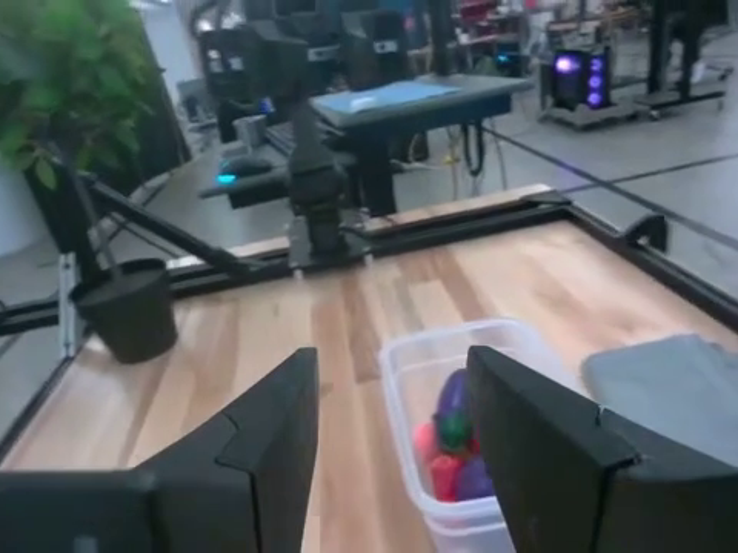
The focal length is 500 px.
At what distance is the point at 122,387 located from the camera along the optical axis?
0.561m

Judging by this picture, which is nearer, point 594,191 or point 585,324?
point 585,324

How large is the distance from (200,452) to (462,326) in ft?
1.201

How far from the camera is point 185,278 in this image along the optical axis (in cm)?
78.0

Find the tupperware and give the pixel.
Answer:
[468, 423]

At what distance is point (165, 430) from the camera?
0.482 metres

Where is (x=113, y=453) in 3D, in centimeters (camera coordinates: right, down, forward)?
(-24.5, 17.0, 46.4)

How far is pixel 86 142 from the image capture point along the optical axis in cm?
49.4

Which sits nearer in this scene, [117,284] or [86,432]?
[86,432]

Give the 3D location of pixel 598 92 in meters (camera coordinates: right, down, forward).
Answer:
(1.885, -1.511, 4.179)

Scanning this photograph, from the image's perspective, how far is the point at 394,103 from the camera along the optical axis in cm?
112.2

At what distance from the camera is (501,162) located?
3587mm

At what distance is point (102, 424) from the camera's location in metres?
0.505

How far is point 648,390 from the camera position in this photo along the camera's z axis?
41.3cm

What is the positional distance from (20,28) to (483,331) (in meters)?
0.461

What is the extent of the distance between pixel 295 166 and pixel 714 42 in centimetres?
672.9

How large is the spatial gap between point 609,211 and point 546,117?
229.4 cm
